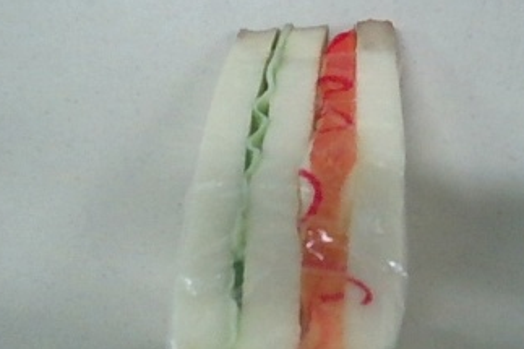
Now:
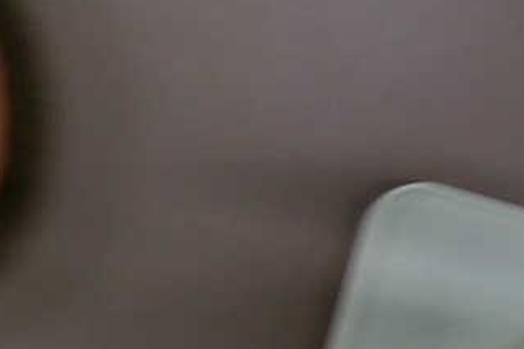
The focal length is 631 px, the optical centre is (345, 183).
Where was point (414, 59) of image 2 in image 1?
out of view
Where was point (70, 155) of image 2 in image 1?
out of view
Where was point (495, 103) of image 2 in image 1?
out of view
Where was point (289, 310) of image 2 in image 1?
out of view
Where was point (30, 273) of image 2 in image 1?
out of view
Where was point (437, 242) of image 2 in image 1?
out of view
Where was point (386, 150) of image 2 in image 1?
out of view
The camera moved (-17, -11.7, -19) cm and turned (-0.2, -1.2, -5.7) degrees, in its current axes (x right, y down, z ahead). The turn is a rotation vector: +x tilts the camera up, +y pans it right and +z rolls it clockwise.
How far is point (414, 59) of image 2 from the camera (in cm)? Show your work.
Match in image 1: out of view, so can't triangulate
Depth by eye ≈ 36.6 cm
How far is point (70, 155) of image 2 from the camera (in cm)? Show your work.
Match in image 1: out of view, so can't triangulate
Depth by eye ≈ 39.0 cm
